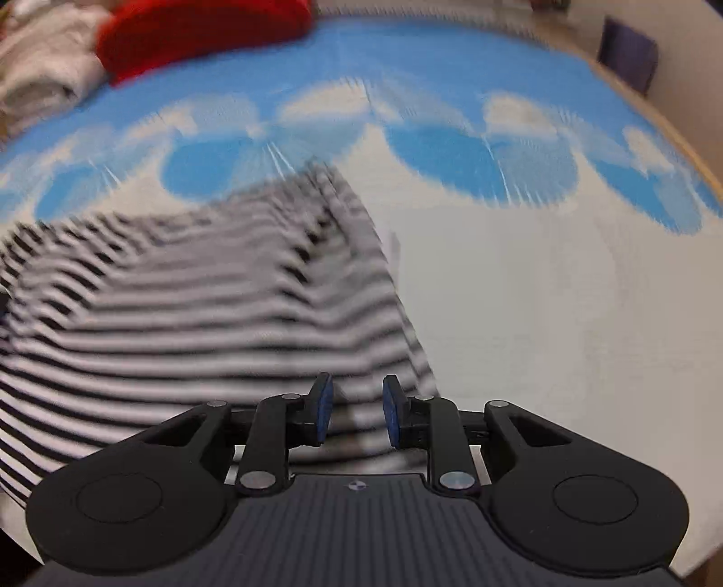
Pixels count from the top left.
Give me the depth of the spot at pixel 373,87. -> about 0.45 meters
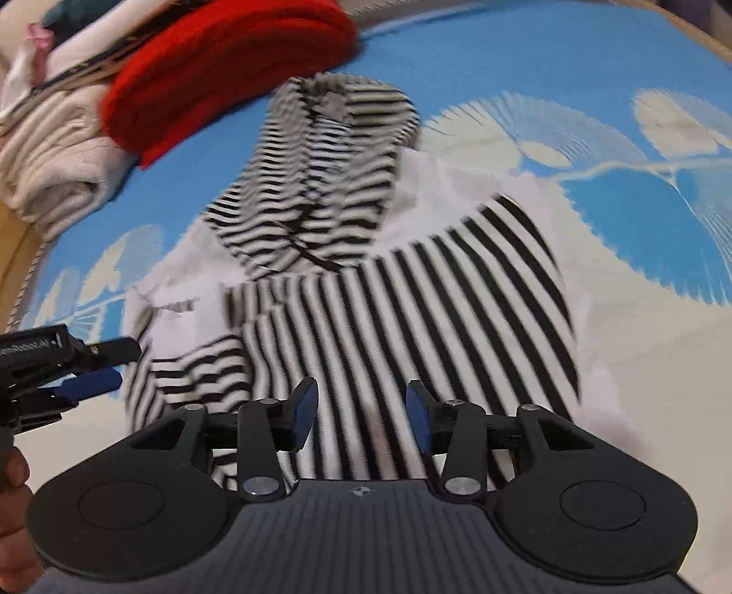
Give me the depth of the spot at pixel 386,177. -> about 0.29 meters
